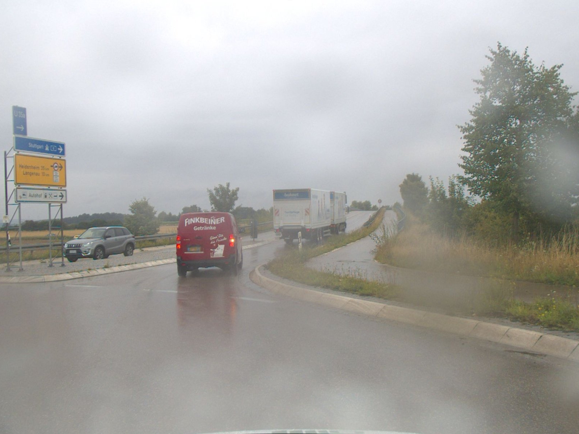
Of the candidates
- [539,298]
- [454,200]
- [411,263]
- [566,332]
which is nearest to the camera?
[566,332]

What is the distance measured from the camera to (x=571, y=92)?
18092 millimetres

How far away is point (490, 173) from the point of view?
17.6 meters

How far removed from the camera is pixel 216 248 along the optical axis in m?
17.3

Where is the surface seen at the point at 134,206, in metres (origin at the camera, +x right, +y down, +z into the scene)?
(-13.19, -0.84, 49.52)

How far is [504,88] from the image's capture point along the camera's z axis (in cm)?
1674

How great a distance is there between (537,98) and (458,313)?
11335mm

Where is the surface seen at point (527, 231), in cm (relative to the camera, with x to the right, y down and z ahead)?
(830, 49, 2042)

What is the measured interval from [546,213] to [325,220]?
2587cm

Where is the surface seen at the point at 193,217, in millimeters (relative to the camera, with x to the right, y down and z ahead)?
(-2849, 8, 17271)

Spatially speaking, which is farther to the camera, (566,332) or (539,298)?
(539,298)

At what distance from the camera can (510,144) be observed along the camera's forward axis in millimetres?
18127

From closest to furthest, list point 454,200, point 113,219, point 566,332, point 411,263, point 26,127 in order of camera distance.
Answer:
point 566,332 → point 411,263 → point 26,127 → point 113,219 → point 454,200

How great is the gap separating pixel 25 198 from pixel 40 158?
4.89 ft

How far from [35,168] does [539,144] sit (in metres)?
16.2

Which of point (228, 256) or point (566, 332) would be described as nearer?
point (566, 332)

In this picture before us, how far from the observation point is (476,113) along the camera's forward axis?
1904 centimetres

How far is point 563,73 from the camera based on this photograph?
1767 centimetres

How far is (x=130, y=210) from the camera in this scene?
4933 centimetres

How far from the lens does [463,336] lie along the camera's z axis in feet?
25.3

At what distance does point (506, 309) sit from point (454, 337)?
1366 millimetres

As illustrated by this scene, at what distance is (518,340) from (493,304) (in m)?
1.22

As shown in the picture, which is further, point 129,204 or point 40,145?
point 129,204
